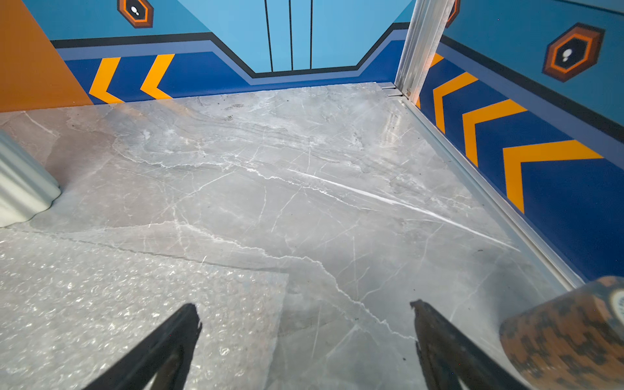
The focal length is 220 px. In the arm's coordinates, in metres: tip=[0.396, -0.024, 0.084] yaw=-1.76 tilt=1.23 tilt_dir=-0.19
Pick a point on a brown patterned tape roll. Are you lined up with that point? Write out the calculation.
Brown patterned tape roll: pixel (562, 342)
Going straight down, the gripper lands at: (306, 350)
Error right in the image ~ 0.135 m
Error up in the image ~ -0.003 m
Image right, in the arm's axes = (cos(yaw), sin(yaw)) = (cos(-1.76), sin(-1.76)) = (-0.188, -0.982)
Image up, in the arm's axes = (-sin(yaw), cos(yaw)) = (0.982, -0.188)
Move = error right * image right + error up * image up = 0.135 * (-0.188, -0.982) + (-0.003) * (0.982, -0.188) = (-0.028, -0.132) m
Goal = tip + move = (0.396, -0.024) + (-0.028, -0.132) = (0.368, -0.156) m
Length of the move = sqrt((-0.028)**2 + (-0.132)**2) = 0.135 m
Lined up (within 0.02 m)? 0.135 >= 0.02, so no
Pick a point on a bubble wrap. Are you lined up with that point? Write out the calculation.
Bubble wrap: pixel (87, 297)
Going straight down, the gripper lands at: (306, 350)
Error right in the image ~ -0.169 m
Error up in the image ~ 0.030 m
Image right, in the arm's axes = (cos(yaw), sin(yaw)) = (cos(-1.76), sin(-1.76)) = (-0.188, -0.982)
Image up, in the arm's axes = (-sin(yaw), cos(yaw)) = (0.982, -0.188)
Move = error right * image right + error up * image up = -0.169 * (-0.188, -0.982) + 0.030 * (0.982, -0.188) = (0.061, 0.160) m
Goal = tip + move = (0.396, -0.024) + (0.061, 0.160) = (0.457, 0.136) m
Length of the move = sqrt(0.061**2 + 0.160**2) = 0.171 m
Lined up (within 0.02 m)? 0.171 >= 0.02, so no
